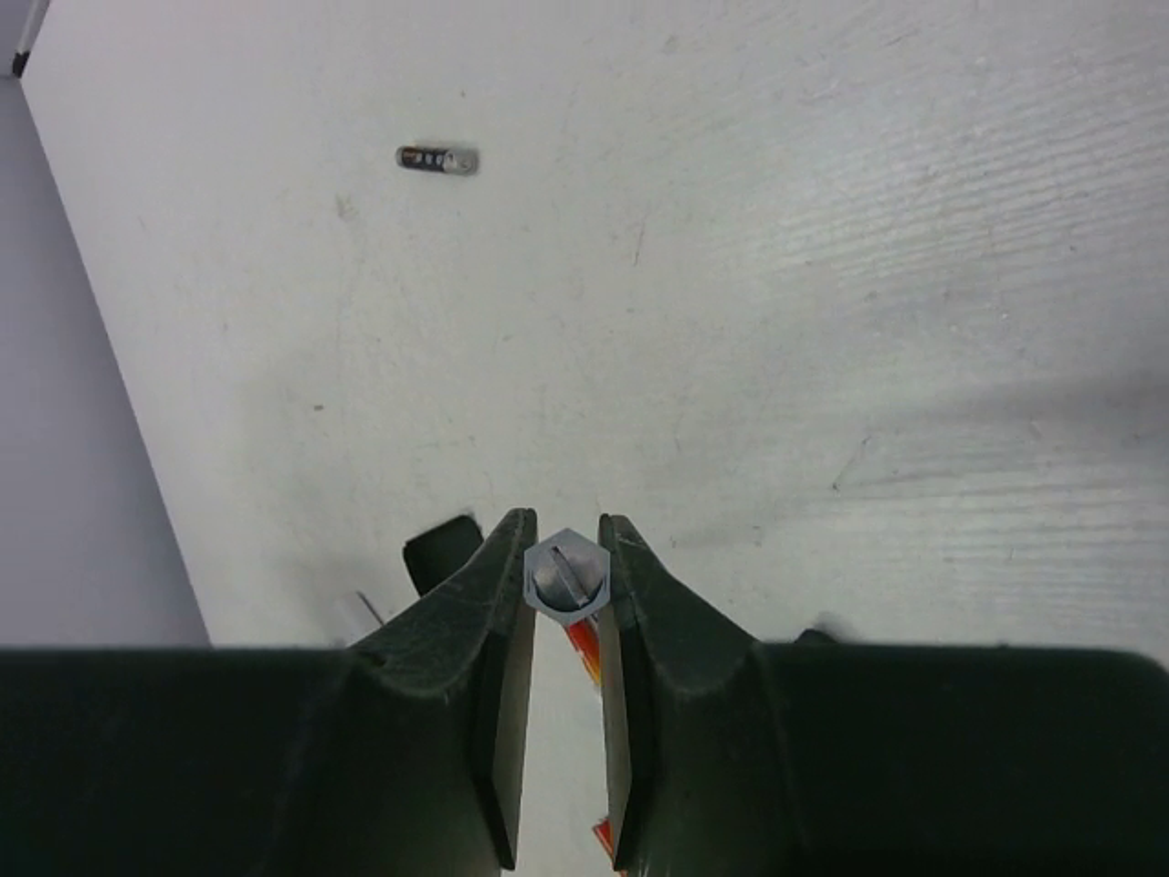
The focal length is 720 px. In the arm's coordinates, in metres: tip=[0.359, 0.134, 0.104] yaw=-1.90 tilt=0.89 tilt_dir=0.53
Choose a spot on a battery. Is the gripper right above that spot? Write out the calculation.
Battery: pixel (441, 159)
Where the gripper would land: (797, 417)
Gap right in the image: about -0.154 m
Gap up in the image: about 0.076 m
Image right, in the arm's axes = (cos(yaw), sin(yaw)) = (cos(-1.90), sin(-1.90)) = (-0.323, -0.946)
Image up, in the arm's axes = (-sin(yaw), cos(yaw)) = (0.946, -0.323)
Move = gap right * image right + gap up * image up = -0.154 * (-0.323, -0.946) + 0.076 * (0.946, -0.323) = (0.122, 0.121) m
New position = tip + move = (0.359, 0.134) + (0.122, 0.121) = (0.481, 0.255) m
Length of the move = sqrt(0.122^2 + 0.121^2) = 0.172 m
Lined up (within 0.02 m)? 0.172 >= 0.02, so no
